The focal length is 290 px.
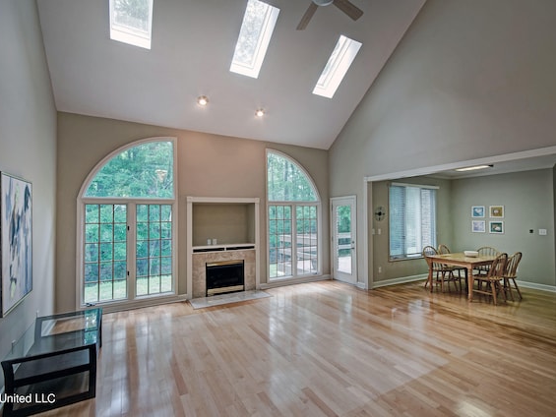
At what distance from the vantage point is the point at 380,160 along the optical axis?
588cm

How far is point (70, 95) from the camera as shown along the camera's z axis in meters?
4.61

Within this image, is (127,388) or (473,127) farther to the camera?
(473,127)

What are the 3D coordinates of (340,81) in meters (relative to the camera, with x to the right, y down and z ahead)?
(1.24, -2.49, 5.66)

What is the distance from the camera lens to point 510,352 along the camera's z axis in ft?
10.8

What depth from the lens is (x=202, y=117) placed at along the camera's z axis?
5.57 metres

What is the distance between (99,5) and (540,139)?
19.0ft

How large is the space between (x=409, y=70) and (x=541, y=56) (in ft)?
6.49

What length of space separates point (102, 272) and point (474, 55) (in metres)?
6.81

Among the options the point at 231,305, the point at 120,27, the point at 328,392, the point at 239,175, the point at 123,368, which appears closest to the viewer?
the point at 328,392

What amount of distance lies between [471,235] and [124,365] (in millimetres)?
7958

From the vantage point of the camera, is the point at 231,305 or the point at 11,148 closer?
the point at 11,148

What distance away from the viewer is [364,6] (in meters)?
4.44

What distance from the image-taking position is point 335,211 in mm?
7168

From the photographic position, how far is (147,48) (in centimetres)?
428

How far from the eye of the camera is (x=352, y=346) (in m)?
3.52

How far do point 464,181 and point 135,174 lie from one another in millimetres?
7855

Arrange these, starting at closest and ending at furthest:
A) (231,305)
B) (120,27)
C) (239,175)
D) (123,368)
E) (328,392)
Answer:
(328,392), (123,368), (120,27), (231,305), (239,175)

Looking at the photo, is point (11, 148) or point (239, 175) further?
point (239, 175)

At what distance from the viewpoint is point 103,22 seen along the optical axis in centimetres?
388

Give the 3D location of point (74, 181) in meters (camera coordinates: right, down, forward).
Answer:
(-3.31, -0.44, 4.83)

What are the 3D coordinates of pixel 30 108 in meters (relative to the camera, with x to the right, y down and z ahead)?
(-2.85, -1.15, 3.44)

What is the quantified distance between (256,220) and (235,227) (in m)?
0.50
